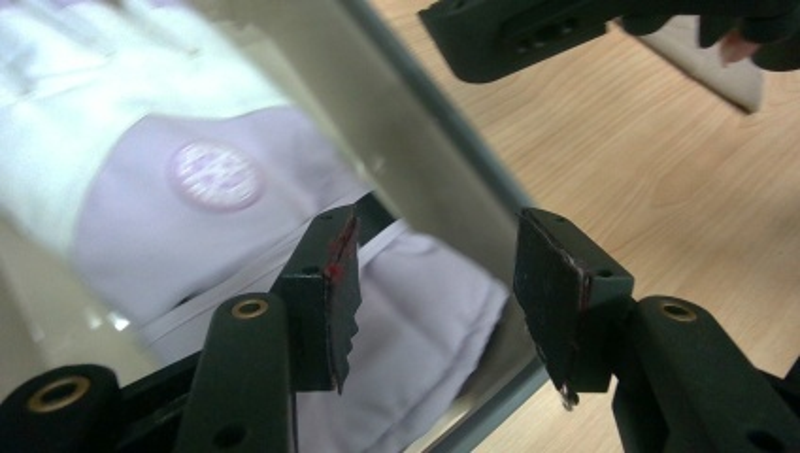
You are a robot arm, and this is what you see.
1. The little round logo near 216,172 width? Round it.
It measures about 1in.
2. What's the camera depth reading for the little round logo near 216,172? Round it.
Depth: 6in.
